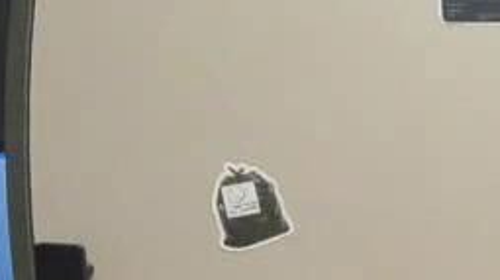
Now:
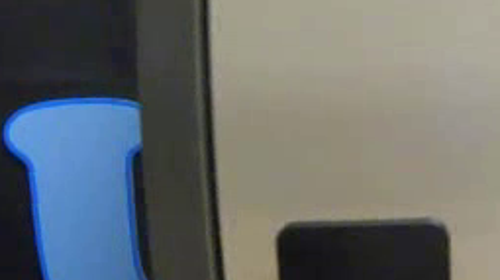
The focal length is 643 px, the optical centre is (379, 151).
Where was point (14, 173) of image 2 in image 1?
out of view
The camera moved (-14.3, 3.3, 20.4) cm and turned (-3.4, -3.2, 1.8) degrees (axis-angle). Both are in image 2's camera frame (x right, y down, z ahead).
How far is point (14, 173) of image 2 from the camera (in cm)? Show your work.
Match in image 1: out of view, so can't triangulate
Estimated depth ~ 58.9 cm
